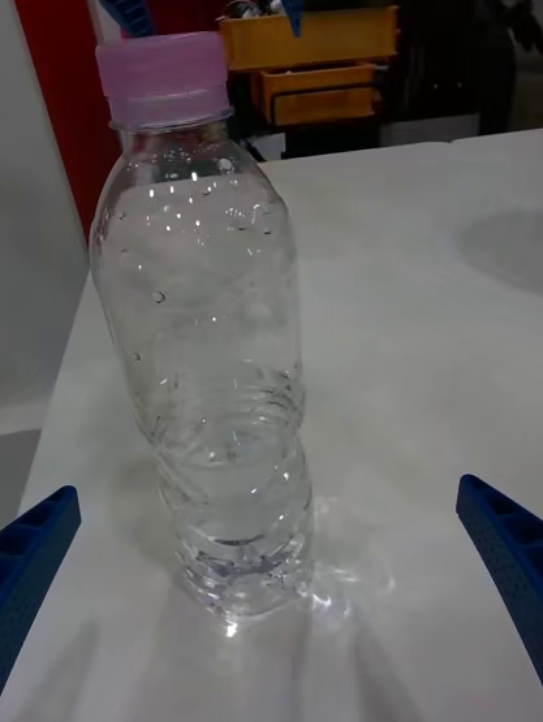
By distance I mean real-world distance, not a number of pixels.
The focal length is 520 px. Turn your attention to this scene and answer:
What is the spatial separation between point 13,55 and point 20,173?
0.615ft

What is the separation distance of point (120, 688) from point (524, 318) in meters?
0.37

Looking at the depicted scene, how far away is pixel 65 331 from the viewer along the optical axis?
1.08m

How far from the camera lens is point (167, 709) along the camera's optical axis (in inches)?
7.52

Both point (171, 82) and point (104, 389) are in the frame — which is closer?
point (171, 82)

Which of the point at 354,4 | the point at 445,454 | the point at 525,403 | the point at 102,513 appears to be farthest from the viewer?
the point at 354,4

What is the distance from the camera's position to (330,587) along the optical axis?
228mm

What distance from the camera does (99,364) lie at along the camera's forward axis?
1.277 ft

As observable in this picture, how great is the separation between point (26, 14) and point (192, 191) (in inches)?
36.49

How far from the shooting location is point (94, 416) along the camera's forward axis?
1.109ft

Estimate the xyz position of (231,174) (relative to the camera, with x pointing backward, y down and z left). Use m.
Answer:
(-0.133, -0.049, 0.011)

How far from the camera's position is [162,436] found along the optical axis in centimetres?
16.5

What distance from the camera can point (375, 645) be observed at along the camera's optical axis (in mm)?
206

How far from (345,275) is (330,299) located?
52 millimetres

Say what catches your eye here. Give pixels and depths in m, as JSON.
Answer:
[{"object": "bottle", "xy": [205, 323], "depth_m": 0.141}]

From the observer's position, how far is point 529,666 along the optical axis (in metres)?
0.20

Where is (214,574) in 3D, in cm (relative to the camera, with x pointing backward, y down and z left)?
(-20.5, 8.5, 2.3)

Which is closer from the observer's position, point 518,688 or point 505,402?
point 518,688
